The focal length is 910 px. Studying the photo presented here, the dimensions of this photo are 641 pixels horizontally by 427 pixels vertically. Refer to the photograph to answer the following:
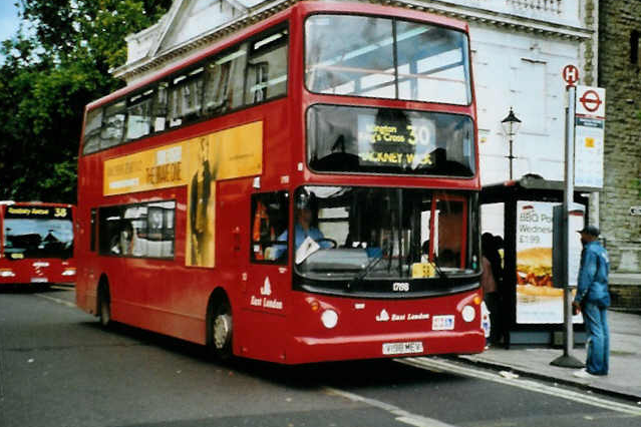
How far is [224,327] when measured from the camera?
11.2 meters

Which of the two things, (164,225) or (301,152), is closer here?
(301,152)

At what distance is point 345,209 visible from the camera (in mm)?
9475

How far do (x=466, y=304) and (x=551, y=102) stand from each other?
768 inches

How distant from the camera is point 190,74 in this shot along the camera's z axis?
12487 millimetres

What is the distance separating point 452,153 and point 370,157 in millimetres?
1043

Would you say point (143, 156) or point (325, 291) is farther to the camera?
point (143, 156)

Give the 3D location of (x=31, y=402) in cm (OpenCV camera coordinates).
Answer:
(-272, 178, 873)

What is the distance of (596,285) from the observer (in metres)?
10.4

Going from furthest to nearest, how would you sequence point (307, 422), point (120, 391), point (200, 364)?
point (200, 364) → point (120, 391) → point (307, 422)

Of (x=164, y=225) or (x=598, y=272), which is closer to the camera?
(x=598, y=272)

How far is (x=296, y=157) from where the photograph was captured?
372 inches

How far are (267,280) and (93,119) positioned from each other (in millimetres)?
8107

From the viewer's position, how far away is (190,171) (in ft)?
40.1

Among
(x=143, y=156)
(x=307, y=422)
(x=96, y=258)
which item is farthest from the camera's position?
(x=96, y=258)

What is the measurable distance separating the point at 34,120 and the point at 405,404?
98.4ft

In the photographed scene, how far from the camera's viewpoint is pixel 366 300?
9.57m

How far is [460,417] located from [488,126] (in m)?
19.6

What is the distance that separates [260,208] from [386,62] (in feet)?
7.06

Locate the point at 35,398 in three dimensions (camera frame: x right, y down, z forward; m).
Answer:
(-2.75, 1.79, 8.94)

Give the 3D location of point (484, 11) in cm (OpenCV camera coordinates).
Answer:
(481, -595, 2660)

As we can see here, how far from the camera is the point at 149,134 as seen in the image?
13768 millimetres

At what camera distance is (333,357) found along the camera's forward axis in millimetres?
9419
